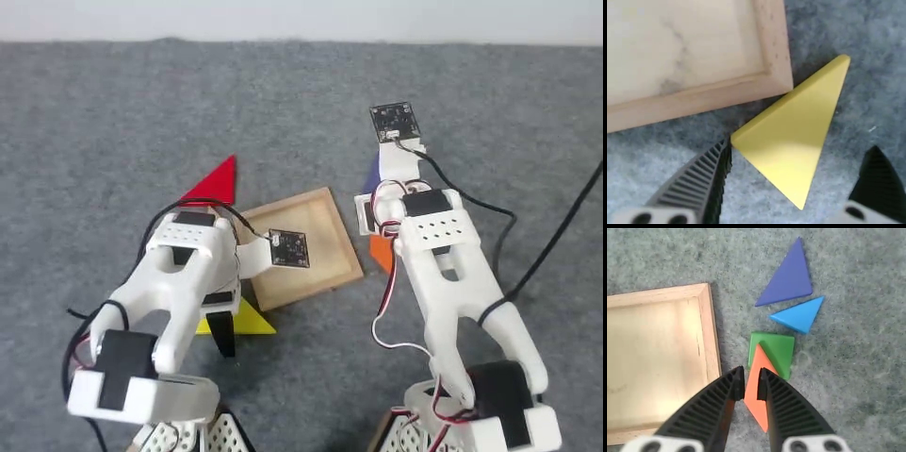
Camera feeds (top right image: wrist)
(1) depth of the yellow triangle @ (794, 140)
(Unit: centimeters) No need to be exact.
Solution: 12 centimeters
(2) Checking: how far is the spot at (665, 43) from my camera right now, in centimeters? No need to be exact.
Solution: 9 centimeters
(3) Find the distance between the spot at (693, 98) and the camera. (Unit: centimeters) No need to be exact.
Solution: 10 centimeters
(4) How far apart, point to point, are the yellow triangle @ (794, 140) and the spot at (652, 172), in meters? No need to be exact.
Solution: 0.08 meters
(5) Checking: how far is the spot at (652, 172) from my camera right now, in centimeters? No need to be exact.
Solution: 12 centimeters
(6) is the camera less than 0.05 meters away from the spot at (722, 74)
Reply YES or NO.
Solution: NO
